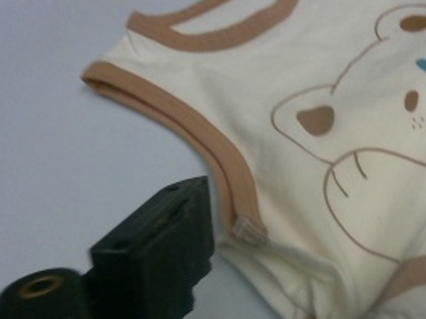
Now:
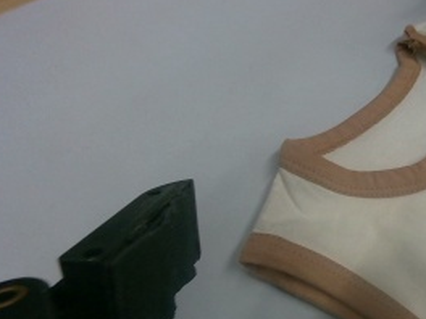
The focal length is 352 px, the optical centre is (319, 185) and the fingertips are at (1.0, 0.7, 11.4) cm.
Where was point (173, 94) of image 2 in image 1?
out of view
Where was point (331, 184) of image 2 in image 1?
[167, 42]
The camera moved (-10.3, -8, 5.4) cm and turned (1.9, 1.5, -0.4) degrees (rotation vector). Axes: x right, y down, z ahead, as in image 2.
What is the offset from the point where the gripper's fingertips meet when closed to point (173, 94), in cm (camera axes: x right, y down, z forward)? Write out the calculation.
In image 1: out of view, so can't triangulate
Depth ≈ 18.0 cm
Right of the camera = (x - centre x) * depth / focal length = (173 - 319) * 18.0 / 352 = -7.5 cm
Down from the camera = (y - centre y) * depth / focal length = (94 - 185) * 18.0 / 352 = -4.7 cm
From the fingertips = (right, down, depth) - fingertips = (-7.5, -4.7, 18.0) - (1.0, 0.7, 11.4) = (-8.5, -5.4, 6.6) cm
Would closing now pinch that exact spot? no
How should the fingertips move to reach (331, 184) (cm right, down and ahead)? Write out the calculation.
In image 1: (167, 42)
Lens distortion: small
Corrected for the turn = (167, 42) rotated by (-1.9, -1.5, 0.4) degrees = (159, 53)
Parallax in x = 159 - 331 = -172 px
Pixels from centre = 159 - 319 = -160 px
Depth = (focal length * move right - pixels from centre * move ahead) / parallax = (352 * (-10.3) - (-160) * 5.4) / (-172) = (-3625.6 - (-864)) / (-172) = -2761.6 / (-172) = 16.1 cm
Right of the camera = (x - centre x) * depth / focal length = (331 - 319) * 16.1 / 352 = 0.5 cm
Down from the camera = (y - centre y) * depth / focal length = (184 - 185) * 16.1 / 352 = 0.0 cm
From the fingertips = (right, down, depth) - fingertips = (0.5, 0.0, 16.1) - (1.0, 0.7, 11.4) = (-0.5, -0.7, 4.7) cm
Would closing now pinch that exact spot? no
